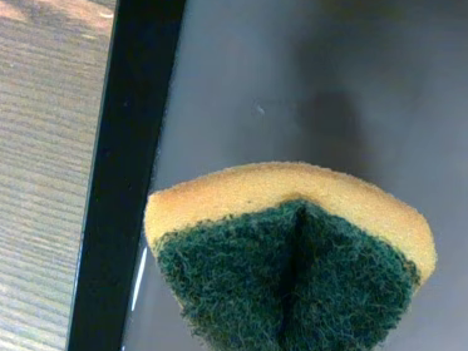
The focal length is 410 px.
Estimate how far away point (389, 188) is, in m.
0.174
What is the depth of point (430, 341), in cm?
18.6
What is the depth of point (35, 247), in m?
0.198
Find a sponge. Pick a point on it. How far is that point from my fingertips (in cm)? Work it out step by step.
Where the fingertips would meet: at (280, 346), depth: about 9.5 cm
Sponge: at (294, 251), depth: about 7.8 cm
Forward = object depth - fingertip depth = 7.8 - 9.5 = -1.7 cm
Right of the fingertips: about 0.3 cm
Down from the fingertips: about -2.4 cm
Straight-line distance = sqrt(forward^2 + right^2 + down^2) = sqrt((-1.7)^2 + 0.3^2 + (-2.4)^2) = 3.0 cm
